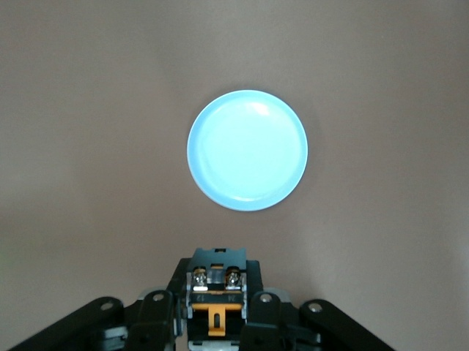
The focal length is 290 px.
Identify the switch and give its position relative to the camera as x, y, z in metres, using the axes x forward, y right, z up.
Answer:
(0.139, -0.009, -0.052)
